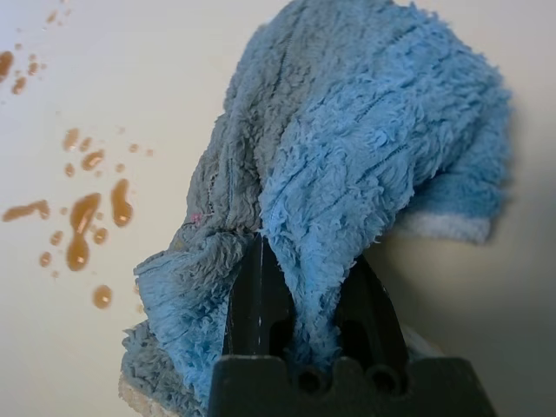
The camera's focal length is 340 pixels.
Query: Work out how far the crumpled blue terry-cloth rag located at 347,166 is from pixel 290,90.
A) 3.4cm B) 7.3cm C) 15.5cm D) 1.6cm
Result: A
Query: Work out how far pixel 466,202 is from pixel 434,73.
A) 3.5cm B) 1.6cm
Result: A
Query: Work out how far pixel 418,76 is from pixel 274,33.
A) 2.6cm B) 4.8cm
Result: B
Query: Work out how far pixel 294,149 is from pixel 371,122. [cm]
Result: 2.1cm.
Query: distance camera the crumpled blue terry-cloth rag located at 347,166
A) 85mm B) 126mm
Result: A
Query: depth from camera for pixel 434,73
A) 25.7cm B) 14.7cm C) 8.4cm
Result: C
